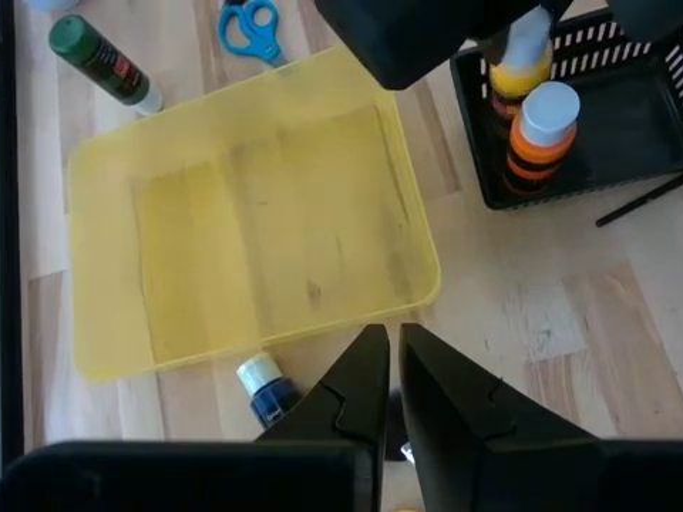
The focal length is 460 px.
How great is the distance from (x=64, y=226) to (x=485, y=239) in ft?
1.234

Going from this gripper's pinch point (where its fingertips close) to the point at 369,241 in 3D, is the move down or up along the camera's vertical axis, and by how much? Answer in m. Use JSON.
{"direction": "up", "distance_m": 0.031}

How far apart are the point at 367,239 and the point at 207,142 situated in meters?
0.158

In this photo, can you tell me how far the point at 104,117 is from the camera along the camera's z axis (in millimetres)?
449

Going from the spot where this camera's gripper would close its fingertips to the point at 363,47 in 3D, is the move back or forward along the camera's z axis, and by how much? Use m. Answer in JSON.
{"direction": "forward", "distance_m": 0.052}

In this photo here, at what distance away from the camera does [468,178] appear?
337 millimetres

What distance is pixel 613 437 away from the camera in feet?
0.903

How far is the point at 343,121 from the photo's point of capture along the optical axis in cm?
37.4

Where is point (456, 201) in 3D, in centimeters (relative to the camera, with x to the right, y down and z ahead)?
(8.4, -4.0, 33.5)

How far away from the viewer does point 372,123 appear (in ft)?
1.205

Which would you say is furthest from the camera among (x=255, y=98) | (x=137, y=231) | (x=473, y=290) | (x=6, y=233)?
(x=6, y=233)

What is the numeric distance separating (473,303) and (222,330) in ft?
0.630

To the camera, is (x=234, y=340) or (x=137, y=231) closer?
(x=234, y=340)

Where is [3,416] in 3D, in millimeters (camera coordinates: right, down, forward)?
(-282, 134, 385)

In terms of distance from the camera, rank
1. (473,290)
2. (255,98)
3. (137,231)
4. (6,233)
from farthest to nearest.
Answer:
1. (6,233)
2. (137,231)
3. (255,98)
4. (473,290)

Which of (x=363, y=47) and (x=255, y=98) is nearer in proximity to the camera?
(x=363, y=47)

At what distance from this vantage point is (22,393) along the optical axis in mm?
402

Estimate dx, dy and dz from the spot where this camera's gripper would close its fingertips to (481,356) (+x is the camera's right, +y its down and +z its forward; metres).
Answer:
(0.082, 0.047, 0.198)

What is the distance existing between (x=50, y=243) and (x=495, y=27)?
42.5cm

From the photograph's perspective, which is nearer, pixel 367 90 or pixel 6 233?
pixel 367 90

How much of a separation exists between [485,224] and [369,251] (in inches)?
3.39

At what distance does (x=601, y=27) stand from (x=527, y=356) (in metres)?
0.216

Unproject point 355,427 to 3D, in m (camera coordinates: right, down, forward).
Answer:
(0.002, 0.022, 0.060)

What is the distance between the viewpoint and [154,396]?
368mm

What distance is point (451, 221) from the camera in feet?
1.093

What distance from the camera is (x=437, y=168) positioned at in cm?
34.5

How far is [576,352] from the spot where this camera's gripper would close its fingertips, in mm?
233
